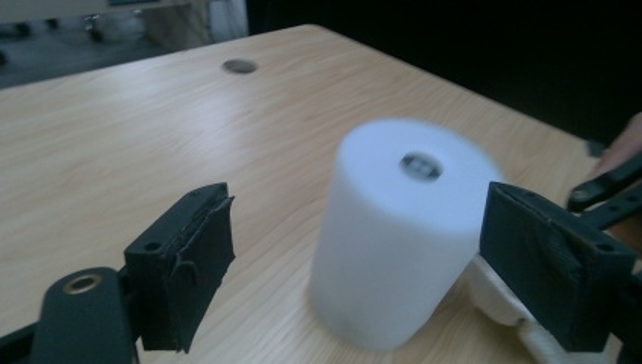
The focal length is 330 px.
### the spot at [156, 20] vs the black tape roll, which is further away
not found

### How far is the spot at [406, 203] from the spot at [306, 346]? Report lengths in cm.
about 12 cm

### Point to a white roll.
[397, 234]

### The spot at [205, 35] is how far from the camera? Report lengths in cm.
about 159 cm

